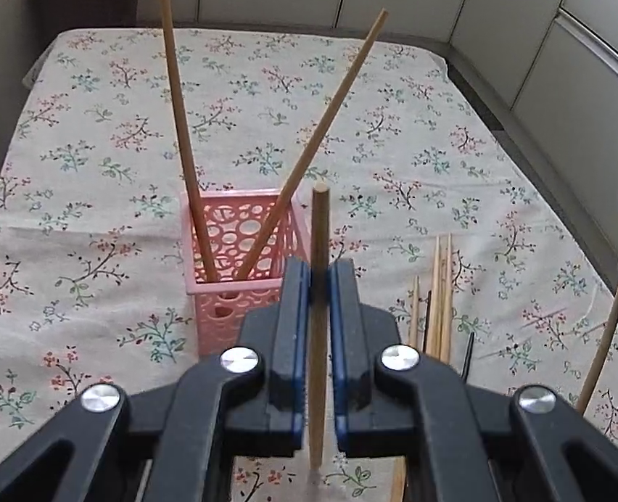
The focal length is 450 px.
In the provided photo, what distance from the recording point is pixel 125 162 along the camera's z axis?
1.327ft

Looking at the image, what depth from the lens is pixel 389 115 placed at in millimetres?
537

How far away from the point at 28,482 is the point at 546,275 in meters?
0.464

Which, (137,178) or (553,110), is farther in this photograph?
(553,110)

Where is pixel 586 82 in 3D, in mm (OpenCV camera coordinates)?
(622, -345, 801)

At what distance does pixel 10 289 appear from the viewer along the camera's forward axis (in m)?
0.299

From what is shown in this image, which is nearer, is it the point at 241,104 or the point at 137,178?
the point at 137,178

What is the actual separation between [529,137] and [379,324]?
1125mm

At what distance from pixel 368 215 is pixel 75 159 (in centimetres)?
29.6

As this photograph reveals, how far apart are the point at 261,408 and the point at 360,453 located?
20mm

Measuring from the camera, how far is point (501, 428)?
0.070 meters

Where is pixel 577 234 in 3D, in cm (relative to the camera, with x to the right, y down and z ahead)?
(63.1, -1.1, 92.0)

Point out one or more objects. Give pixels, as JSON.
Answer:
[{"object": "pink basket", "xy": [239, 276]}]

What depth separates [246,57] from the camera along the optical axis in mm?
553

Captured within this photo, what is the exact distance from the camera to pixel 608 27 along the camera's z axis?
27.64 inches

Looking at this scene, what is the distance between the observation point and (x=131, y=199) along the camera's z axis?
14.93 inches

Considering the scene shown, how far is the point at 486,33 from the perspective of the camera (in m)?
1.099

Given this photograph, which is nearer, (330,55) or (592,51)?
(330,55)
